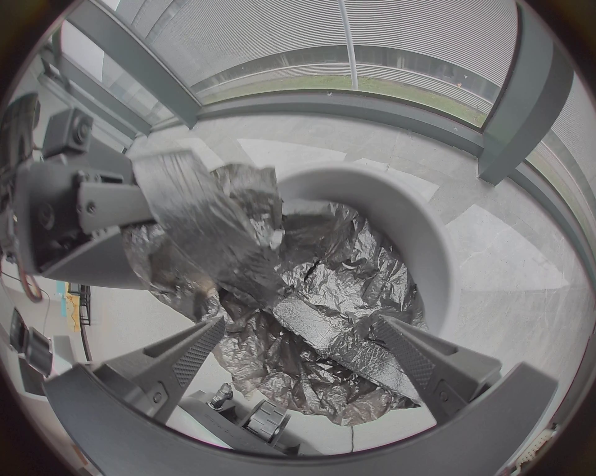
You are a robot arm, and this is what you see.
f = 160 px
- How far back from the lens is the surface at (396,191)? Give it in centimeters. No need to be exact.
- Close to 13 cm.
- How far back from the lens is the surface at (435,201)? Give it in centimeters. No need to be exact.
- Close to 32 cm.
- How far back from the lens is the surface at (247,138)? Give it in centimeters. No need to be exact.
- Close to 58 cm.
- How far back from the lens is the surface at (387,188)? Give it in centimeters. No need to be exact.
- Close to 13 cm.
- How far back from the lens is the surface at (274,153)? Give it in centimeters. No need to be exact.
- Close to 51 cm.
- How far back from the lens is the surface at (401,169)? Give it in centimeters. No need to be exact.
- Close to 36 cm.
